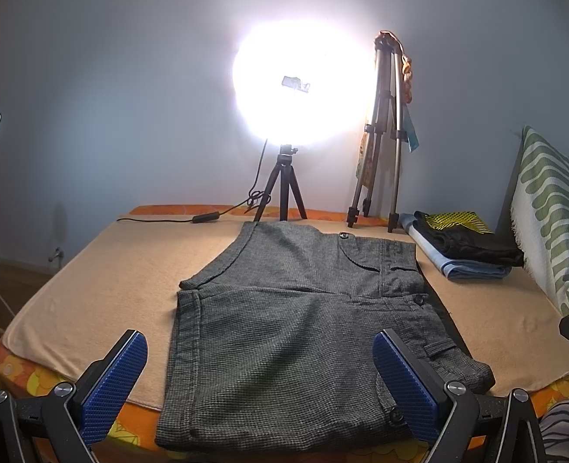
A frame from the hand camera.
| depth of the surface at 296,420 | 0.20 meters. |
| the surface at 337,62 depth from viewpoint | 0.55 meters. |
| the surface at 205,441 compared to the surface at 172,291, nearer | The surface at 205,441. |
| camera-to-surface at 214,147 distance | 0.68 meters. |
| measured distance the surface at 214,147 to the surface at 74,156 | 0.52 meters. |
